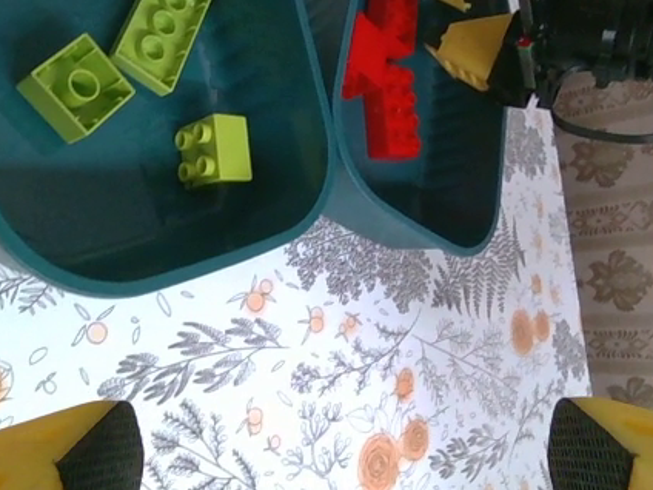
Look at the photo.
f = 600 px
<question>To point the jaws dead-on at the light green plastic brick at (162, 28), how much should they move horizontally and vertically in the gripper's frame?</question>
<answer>Left: 0.087 m / up: 0.022 m</answer>
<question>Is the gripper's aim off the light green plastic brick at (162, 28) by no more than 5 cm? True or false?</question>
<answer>False</answer>
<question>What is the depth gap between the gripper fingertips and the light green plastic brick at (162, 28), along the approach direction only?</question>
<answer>0.234 m</answer>
